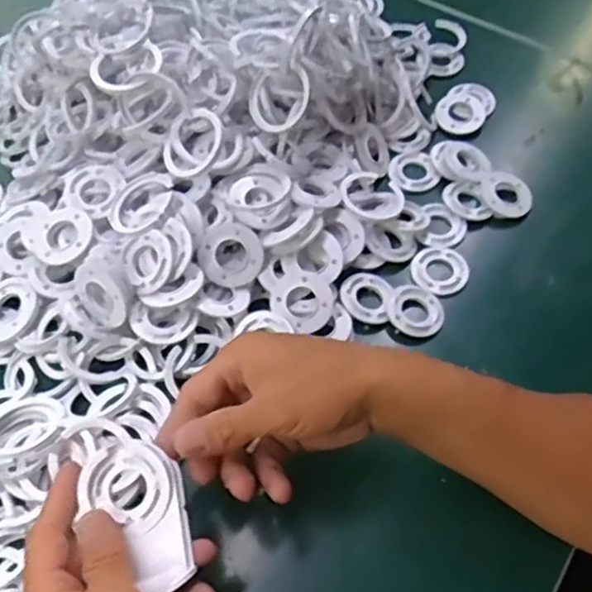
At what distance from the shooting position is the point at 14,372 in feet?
1.52

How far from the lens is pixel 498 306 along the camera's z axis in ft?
1.54

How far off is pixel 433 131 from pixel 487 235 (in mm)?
119

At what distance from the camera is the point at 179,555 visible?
0.33 meters

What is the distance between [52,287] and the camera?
46.9cm

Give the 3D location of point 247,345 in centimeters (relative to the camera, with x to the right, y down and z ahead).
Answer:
(-2.6, 2.9, 36.3)

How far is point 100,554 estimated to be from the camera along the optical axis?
0.33 meters

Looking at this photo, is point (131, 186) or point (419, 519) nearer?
point (419, 519)

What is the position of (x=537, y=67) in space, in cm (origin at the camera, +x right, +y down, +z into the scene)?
(22.9, -21.3, 60.4)

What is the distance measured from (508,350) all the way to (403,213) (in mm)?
145

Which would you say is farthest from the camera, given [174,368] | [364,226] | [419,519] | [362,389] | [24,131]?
[24,131]

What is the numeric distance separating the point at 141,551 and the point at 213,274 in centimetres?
19.5

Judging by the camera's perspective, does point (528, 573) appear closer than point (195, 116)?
Yes

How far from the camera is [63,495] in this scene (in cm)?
35.8

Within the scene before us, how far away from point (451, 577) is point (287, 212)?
274 mm

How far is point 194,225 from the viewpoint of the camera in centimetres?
46.0

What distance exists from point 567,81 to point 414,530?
444mm

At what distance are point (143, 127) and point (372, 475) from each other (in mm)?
295

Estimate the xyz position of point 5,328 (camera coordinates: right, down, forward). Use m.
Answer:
(-0.200, 0.025, 0.473)

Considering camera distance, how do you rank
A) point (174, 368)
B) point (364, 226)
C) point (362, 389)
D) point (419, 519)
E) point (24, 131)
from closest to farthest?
1. point (362, 389)
2. point (419, 519)
3. point (174, 368)
4. point (364, 226)
5. point (24, 131)

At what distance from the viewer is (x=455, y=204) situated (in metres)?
0.52

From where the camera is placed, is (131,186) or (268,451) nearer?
(268,451)

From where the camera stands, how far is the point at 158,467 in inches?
13.70
